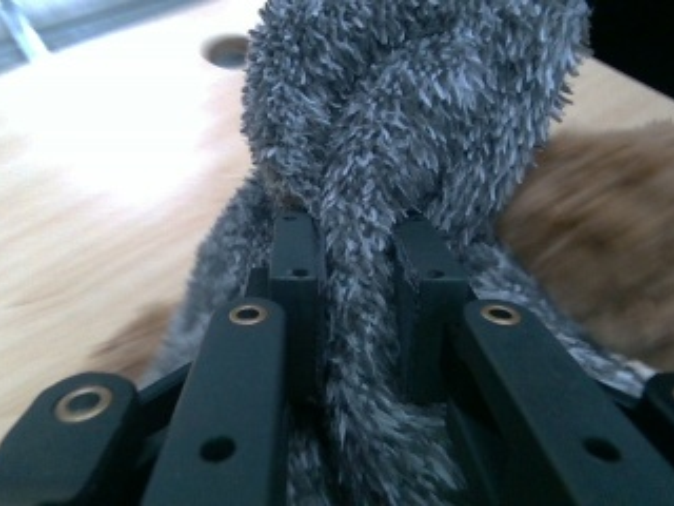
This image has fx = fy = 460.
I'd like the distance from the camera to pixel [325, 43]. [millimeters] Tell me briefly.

Roughly 111 mm.

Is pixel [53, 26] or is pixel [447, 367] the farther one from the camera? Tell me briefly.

I'd go with pixel [53, 26].

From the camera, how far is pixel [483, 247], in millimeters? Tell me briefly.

About 119 mm.

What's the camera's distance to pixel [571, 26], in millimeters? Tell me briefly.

About 107 mm from the camera.

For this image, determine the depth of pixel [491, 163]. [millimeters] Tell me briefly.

Depth: 108 mm.

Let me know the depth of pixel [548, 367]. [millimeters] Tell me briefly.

Depth: 64 mm.

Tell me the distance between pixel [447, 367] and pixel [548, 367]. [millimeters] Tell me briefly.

Roughly 21 mm.

